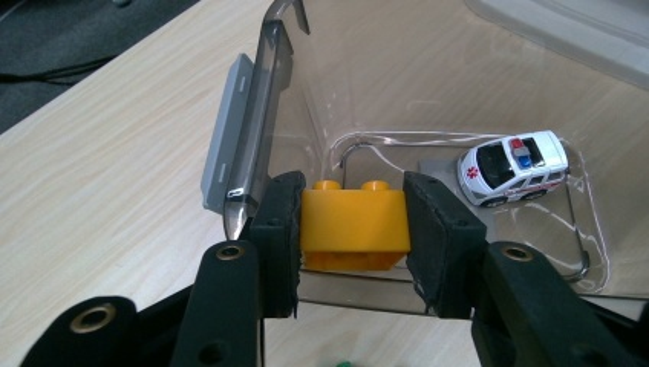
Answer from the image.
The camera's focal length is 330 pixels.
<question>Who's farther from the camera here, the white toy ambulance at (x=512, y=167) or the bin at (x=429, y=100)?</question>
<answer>The bin.</answer>
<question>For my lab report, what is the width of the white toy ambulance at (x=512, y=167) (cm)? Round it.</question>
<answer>Approximately 5 centimeters.</answer>
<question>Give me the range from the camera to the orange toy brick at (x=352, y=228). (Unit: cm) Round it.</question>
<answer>Approximately 10 centimeters.</answer>
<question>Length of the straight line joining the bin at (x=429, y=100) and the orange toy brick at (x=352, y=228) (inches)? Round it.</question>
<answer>Approximately 9 inches.</answer>
